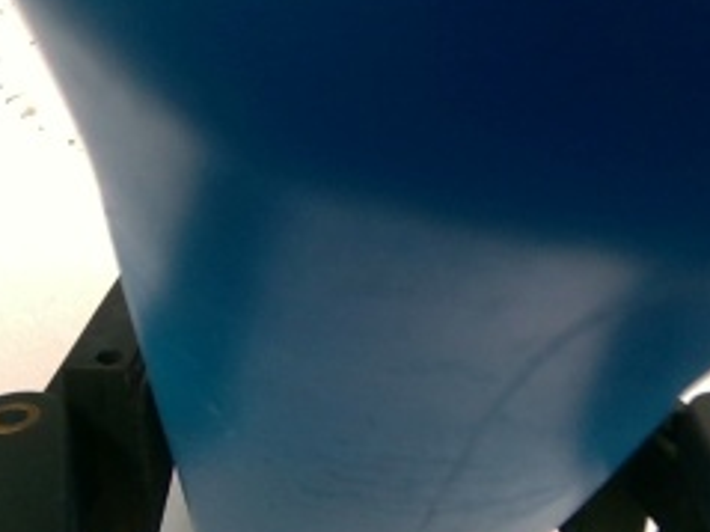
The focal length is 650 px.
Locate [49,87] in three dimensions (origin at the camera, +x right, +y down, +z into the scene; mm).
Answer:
(-113, -66, 226)

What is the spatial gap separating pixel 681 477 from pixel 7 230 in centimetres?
18.8

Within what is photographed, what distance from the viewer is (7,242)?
18.8 cm

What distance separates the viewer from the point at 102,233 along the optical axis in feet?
0.638

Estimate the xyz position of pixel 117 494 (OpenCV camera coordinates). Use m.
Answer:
(-0.029, 0.028, 0.077)

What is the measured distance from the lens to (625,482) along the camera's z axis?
83 mm

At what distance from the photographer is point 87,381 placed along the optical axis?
74 millimetres

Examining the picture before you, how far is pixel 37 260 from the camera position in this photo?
185 mm

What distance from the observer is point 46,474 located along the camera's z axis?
5.8 centimetres

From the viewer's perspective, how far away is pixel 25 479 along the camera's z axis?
5.7 cm

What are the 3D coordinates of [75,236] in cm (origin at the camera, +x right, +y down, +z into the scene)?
(-8.7, -0.9, 19.2)

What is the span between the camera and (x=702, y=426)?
0.074m

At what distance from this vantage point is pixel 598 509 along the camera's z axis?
0.085 meters
